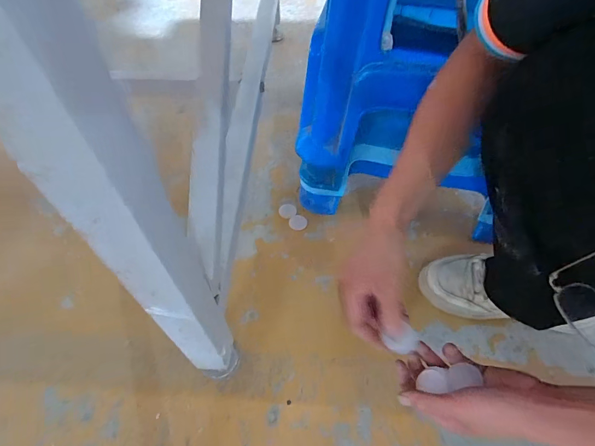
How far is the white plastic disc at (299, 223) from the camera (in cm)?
61.7
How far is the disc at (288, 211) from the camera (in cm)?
63.0
